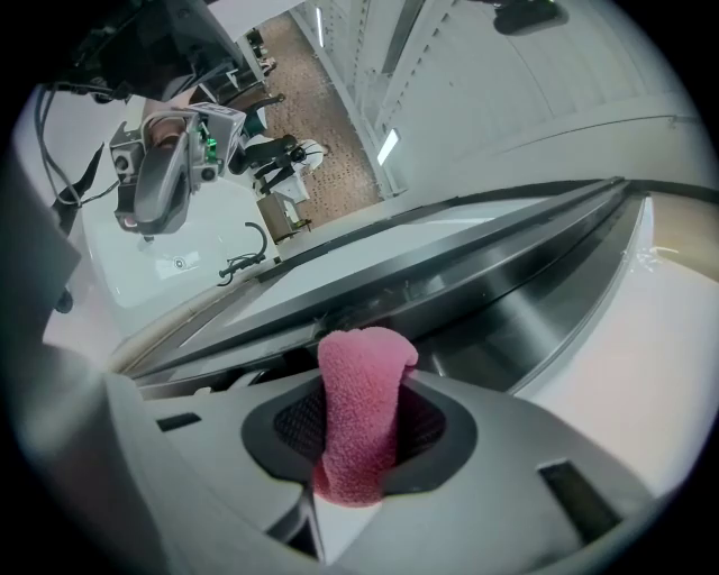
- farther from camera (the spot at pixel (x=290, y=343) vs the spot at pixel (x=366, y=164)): spot at pixel (x=366, y=164)
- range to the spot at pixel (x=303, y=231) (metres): 2.5
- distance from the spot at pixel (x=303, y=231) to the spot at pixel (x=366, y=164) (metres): 2.2
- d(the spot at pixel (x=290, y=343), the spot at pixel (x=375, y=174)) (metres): 4.0
